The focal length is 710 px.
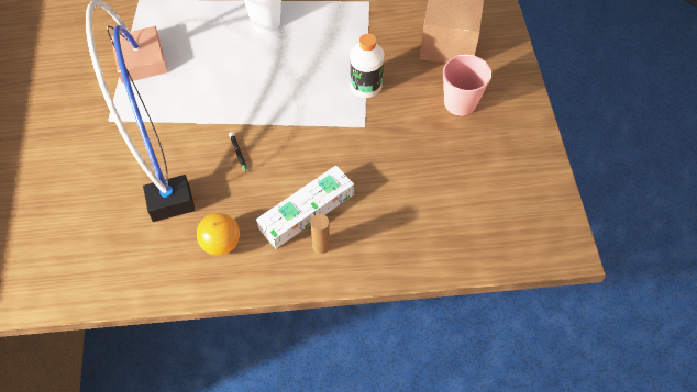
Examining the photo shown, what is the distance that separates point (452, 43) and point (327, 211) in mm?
413

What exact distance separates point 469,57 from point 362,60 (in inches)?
7.71

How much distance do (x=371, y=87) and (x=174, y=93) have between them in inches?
15.19

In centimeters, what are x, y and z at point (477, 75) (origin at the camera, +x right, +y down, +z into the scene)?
(23.6, -22.2, 133.5)

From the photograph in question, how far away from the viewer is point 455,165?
4.261 feet

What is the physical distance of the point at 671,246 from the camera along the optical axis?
2.204m

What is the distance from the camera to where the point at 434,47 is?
54.67 inches

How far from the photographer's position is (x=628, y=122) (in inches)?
95.94

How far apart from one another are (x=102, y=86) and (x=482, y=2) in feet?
2.351

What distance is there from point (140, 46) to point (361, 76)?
17.71 inches

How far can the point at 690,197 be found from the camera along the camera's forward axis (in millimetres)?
2291

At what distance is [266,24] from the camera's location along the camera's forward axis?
1438 millimetres

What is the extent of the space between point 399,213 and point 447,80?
0.278m

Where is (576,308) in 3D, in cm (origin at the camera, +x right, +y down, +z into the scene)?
(65.3, 32.3, 210.3)

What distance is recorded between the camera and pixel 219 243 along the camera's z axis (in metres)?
1.156

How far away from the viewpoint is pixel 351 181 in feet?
4.058

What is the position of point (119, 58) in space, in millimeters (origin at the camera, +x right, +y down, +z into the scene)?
(-394, -237, 1202)

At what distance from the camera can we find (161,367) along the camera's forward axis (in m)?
2.000
